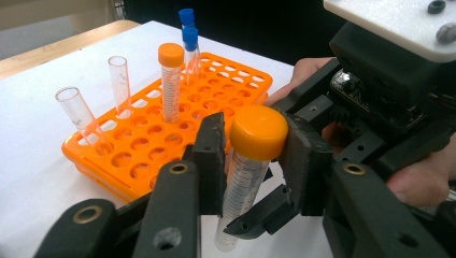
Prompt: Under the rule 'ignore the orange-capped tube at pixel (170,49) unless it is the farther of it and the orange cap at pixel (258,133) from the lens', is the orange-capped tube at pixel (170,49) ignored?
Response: no

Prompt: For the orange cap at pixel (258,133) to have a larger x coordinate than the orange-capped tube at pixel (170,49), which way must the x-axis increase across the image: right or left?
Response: right

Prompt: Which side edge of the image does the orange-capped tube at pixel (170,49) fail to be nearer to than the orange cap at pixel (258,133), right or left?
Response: right

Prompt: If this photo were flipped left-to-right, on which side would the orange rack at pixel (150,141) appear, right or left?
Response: right

